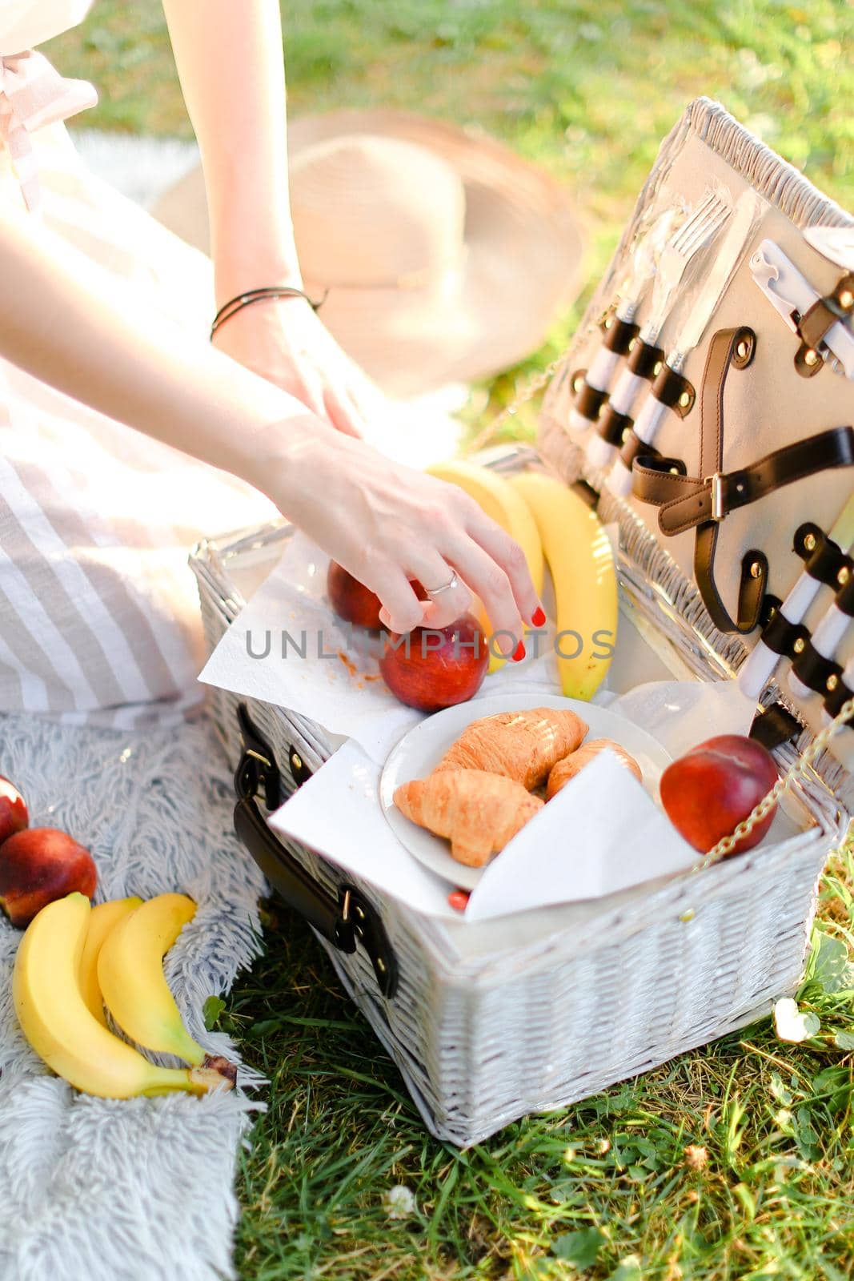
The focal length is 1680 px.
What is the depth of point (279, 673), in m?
1.088
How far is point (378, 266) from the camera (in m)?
1.518
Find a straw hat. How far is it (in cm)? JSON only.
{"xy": [416, 245], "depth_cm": 151.6}
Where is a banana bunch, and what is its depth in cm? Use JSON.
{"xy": [575, 580], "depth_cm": 114.4}
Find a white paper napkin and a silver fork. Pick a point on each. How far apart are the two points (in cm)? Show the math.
White paper napkin: pixel (524, 873), depth ≈ 94.9 cm
Silver fork: pixel (663, 301), depth ≈ 111.3 cm
Gap in the image plane ≈ 37.0 cm
Depth gap = 111.3 - 94.9 = 16.4 cm
Straight-line distance = √(gap in the image plane² + depth gap²) = √(37.0² + 16.4²) = 40.5 cm
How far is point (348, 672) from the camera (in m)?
1.114
